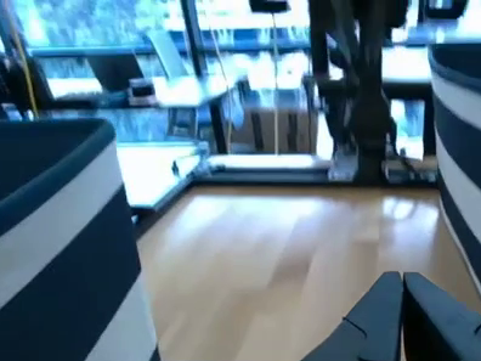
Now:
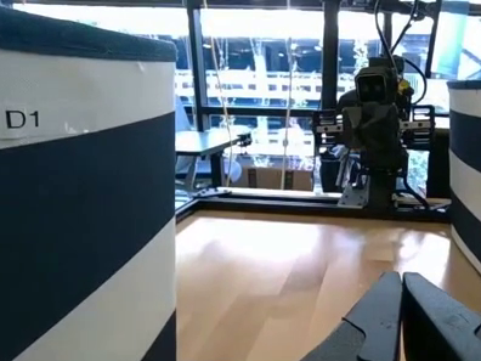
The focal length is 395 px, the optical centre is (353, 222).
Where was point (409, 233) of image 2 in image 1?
[399, 205]
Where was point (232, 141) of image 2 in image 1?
[230, 90]
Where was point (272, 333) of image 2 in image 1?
[259, 332]
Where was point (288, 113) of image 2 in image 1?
[287, 49]
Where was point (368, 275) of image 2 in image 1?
[353, 259]
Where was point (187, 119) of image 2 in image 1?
[182, 61]
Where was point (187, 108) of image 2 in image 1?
[183, 50]
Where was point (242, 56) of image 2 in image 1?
out of view
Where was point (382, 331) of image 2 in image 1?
on the gripper
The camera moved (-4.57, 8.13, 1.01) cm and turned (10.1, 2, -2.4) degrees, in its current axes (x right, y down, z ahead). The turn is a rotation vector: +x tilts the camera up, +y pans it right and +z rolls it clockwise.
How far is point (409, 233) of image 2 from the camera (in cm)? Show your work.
Same point in image 1: (399, 205)
Lens distortion: small
Corrected for the turn = (399, 205) rotated by (-10.1, -2, 2.4) degrees = (385, 277)
Disparity in y = 277 - 233 = 44 px
Pixels from centre = 277 - 222 = 55 px
Depth = (focal length * move down - pixels from centre * move ahead) / disparity = (395 * 8.13 - 55 * 1.01) / 44 = (3211.35 - 55.55) / 44 = 3155.8 / 44 = 71.7 cm
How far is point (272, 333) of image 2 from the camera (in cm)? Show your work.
Same point in image 1: (259, 332)
Lens distortion: small
Corrected for the turn = (259, 332) rotated by (-10.1, -2, 2.4) degrees = (231, 408)
Disparity in y = 408 - 333 = 75 px
Pixels from centre = 408 - 222 = 186 px
Depth = (focal length * move down - pixels from centre * move ahead) / disparity = (395 * 8.13 - 186 * 1.01) / 75 = (3211.35 - 187.86) / 75 = 3023.49 / 75 = 40.3 cm
